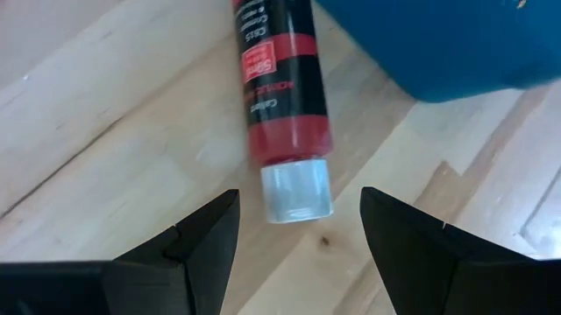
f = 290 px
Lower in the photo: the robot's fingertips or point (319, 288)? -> point (319, 288)
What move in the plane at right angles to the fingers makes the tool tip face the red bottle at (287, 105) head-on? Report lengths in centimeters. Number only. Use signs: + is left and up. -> [0.8, 3.6]
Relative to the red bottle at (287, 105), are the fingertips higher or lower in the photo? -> lower
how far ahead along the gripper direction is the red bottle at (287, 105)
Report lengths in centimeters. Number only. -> 0.7
